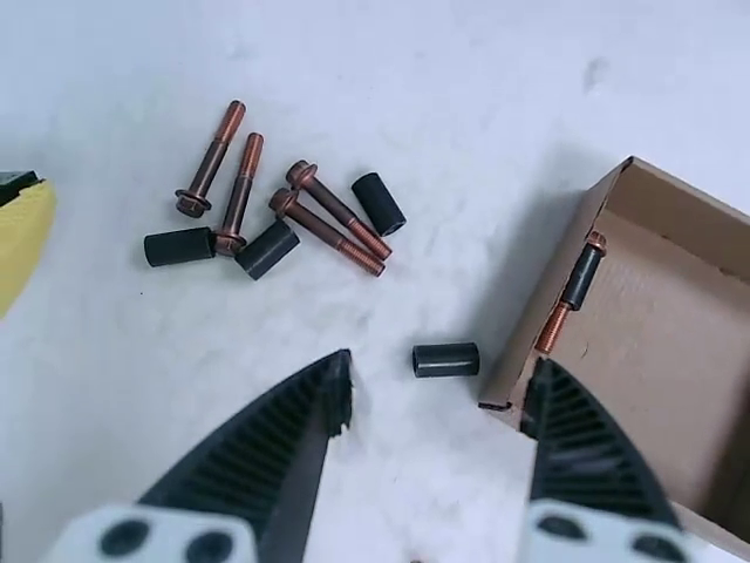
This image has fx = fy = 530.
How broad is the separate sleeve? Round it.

2 centimeters

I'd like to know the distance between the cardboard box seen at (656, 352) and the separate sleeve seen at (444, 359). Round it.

13 centimeters

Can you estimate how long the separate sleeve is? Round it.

4 centimeters

